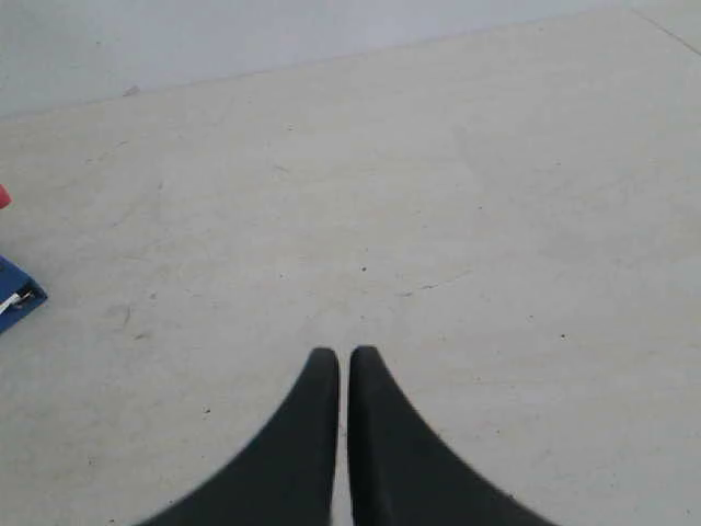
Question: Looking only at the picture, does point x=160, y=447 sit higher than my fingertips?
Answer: no

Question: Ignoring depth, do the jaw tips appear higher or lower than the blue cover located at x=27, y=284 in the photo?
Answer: lower

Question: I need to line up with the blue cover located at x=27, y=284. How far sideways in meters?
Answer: 0.224 to the left

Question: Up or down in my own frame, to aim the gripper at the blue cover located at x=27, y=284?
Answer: down

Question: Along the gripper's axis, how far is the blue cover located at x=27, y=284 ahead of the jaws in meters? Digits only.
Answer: 0.252

